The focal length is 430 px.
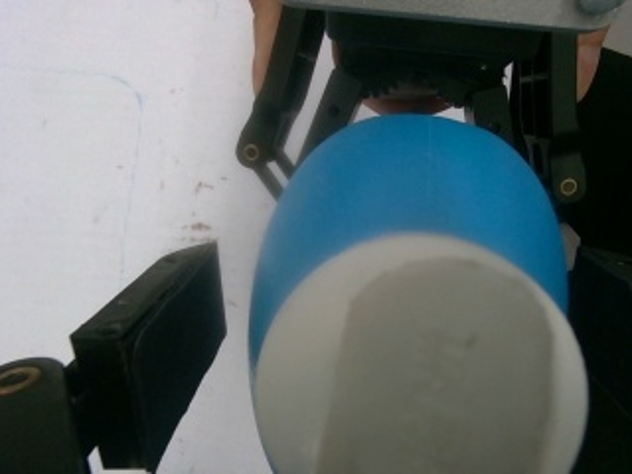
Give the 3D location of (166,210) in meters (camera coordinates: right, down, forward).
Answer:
(-0.122, -0.022, 0.362)

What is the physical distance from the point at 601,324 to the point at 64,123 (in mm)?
412

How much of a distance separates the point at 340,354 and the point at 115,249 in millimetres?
342

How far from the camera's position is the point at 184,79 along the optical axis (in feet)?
1.20

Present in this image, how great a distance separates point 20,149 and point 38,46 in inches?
3.49

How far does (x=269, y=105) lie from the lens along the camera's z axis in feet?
0.42

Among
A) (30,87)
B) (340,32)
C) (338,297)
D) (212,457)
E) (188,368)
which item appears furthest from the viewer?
(30,87)

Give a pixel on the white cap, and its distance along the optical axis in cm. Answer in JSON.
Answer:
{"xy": [425, 364], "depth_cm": 6.6}

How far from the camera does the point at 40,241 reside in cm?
37.1

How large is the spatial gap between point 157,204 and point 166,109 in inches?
3.14

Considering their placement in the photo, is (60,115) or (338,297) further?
(60,115)

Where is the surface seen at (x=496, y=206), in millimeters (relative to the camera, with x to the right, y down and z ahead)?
(33, -6, 77)

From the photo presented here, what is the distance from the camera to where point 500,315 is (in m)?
0.07

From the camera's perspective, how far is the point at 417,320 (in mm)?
66

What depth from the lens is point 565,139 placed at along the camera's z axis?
116mm

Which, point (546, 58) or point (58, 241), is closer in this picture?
point (546, 58)

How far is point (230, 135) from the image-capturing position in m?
0.36

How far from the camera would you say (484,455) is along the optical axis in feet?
0.22
